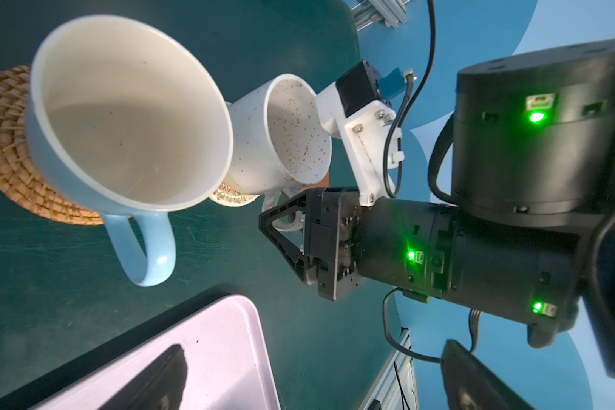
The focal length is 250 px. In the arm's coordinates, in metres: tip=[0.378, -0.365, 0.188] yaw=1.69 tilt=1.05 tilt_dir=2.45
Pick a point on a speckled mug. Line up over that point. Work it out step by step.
Speckled mug: pixel (264, 144)
Where the gripper would land: (136, 303)
Gap right in the image: about 0.040 m
Gap up in the image: about 0.109 m
Image right, in the arm's axes = (cos(yaw), sin(yaw)) = (cos(1.69), sin(1.69)) = (-0.119, 0.993)
Image up, in the arm's axes = (-sin(yaw), cos(yaw)) = (-0.993, -0.119)
Move = gap right * image right + gap up * image up = 0.040 * (-0.119, 0.993) + 0.109 * (-0.993, -0.119) = (-0.113, 0.027) m
Goal = tip + move = (0.378, -0.365) + (-0.113, 0.027) = (0.265, -0.338) m
Length of the move = sqrt((-0.113)^2 + 0.027^2) = 0.116 m
Lined up already (within 0.02 m)? 0.116 >= 0.02, so no
